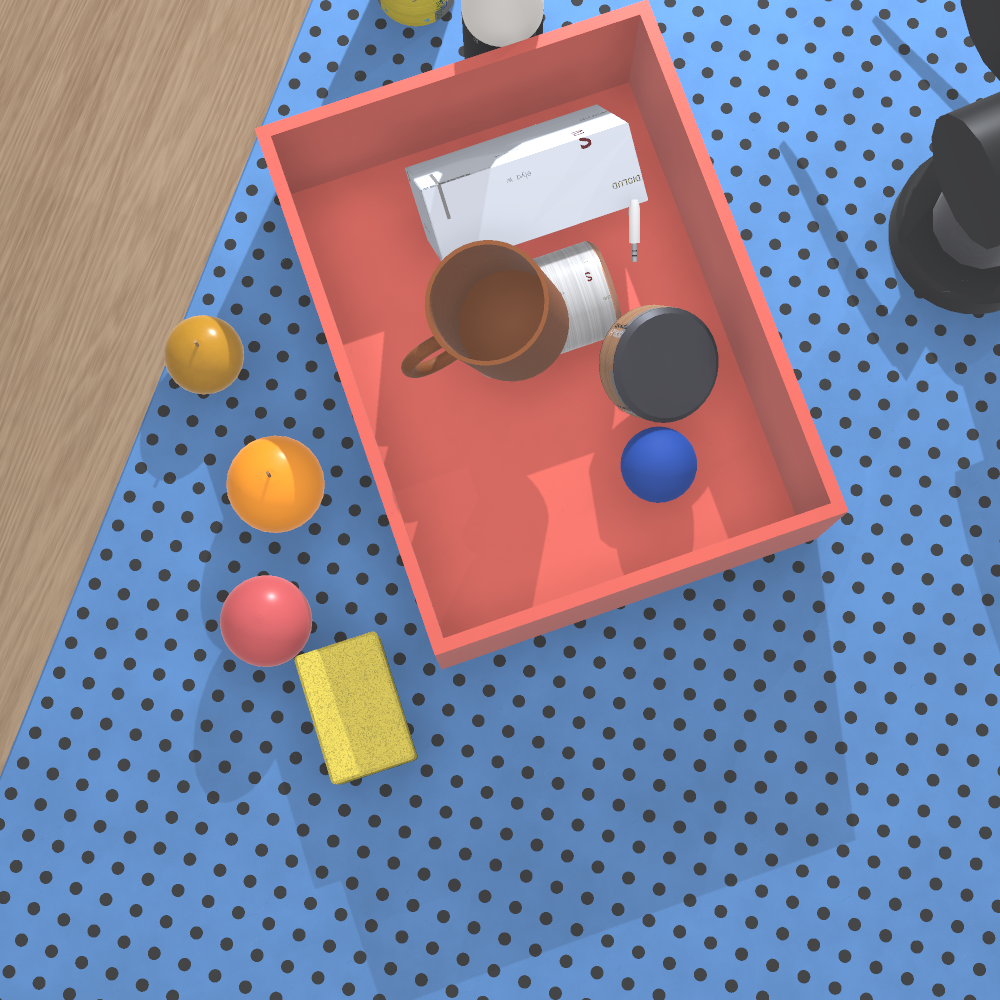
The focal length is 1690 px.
Please tell me the depth of the can at 658,363 as seen from the camera. Give it in m.
1.23 m
Please tell me the depth of the box at 528,181 as seen from the camera. Give it in m.
1.21 m
Please tell me the depth of the sponge at 355,708 as seen from the camera. Give it in m.
1.21 m
Please tell me the depth of the plug at 634,226 as seen from the camera. Give it in m.
1.23 m
Please tell me the depth of point 132,425 as seen from the camera. Give it in m.
2.16 m
Please tell me the depth of point 773,377 as seen from the camera. Give it in m.
1.20 m
I'd like the distance from the camera to point 774,433. Give it in m.
1.25 m
How far is point 225,523 located from the plug at 634,226? Give it in m.
0.38 m
